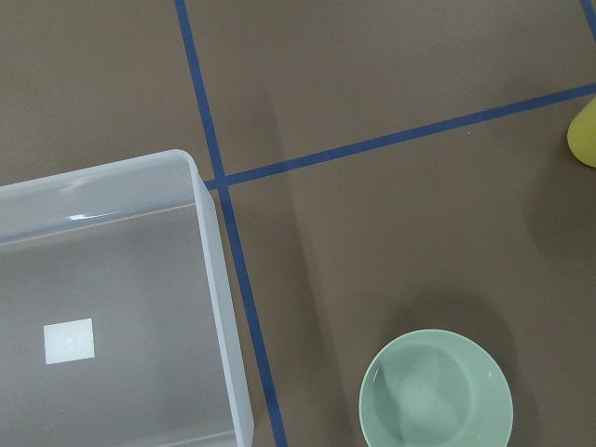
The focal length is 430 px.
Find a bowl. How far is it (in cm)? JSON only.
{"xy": [433, 390], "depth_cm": 37.1}
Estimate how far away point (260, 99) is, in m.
0.422
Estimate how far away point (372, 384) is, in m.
0.370
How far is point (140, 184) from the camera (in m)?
0.352
